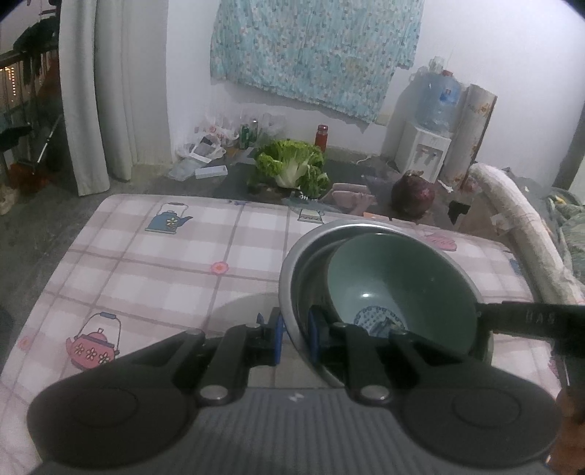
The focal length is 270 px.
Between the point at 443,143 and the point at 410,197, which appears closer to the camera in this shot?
the point at 410,197

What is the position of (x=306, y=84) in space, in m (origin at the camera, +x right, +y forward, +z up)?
(0.085, 1.623, 1.124)

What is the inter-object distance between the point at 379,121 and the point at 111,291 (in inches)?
77.14

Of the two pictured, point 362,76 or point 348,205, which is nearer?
point 348,205

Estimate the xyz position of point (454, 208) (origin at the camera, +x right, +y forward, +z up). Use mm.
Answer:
(524, 771, 130)

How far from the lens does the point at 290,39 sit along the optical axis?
1413mm

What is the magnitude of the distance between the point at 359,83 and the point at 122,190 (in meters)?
1.637

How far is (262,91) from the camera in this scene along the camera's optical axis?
5.555 ft

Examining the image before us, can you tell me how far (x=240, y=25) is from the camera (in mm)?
1333

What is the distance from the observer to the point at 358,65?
1.484 m

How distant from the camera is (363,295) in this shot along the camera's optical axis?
0.207 m

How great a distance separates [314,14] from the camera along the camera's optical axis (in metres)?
1.272

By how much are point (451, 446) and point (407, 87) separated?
80.14 inches

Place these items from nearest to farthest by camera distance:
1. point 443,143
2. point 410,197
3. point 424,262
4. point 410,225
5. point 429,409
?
point 429,409
point 424,262
point 410,225
point 410,197
point 443,143

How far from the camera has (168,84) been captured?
1190 millimetres

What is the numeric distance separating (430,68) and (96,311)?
201.6cm

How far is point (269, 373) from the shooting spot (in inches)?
9.33

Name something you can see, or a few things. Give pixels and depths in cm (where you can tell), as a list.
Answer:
- pink checked cloth [146,270]: 30.7 cm
- green ceramic bowl [395,278]: 21.3 cm
- leafy cabbage [293,167]: 53.2 cm
- steel bowl [293,263]: 17.4 cm
- water dispenser [428,142]
- red cabbage [413,191]: 52.2 cm
